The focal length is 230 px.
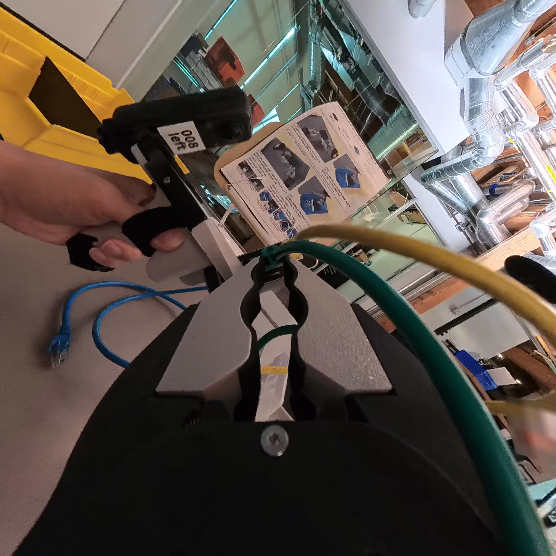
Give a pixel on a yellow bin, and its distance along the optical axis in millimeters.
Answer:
(45, 99), 382 millimeters

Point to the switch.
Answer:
(249, 259)

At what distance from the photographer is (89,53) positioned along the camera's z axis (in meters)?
2.526

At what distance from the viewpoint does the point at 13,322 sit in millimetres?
207

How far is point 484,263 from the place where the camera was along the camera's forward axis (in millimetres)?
2667

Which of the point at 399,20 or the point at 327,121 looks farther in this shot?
the point at 399,20

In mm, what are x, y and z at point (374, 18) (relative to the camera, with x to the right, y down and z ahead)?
(924, -2477, 2225)

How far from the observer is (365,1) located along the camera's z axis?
2.204 meters

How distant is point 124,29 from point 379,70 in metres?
2.934

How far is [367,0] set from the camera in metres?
2.199

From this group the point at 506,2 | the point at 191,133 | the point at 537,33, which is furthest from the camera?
the point at 537,33

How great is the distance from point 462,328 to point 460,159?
3.661 m

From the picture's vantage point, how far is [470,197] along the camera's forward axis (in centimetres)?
301.1

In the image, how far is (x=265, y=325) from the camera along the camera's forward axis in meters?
0.608

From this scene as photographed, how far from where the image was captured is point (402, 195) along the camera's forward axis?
14.265 feet

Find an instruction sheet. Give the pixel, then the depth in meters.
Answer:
(301, 174), 0.600 meters

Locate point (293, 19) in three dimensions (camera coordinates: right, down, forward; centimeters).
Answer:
(27.8, -464.9, 419.2)

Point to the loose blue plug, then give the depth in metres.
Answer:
(60,343), 0.220 metres

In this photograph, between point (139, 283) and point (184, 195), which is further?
point (139, 283)

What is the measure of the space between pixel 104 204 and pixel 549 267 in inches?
157.62

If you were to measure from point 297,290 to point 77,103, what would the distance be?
0.516 meters
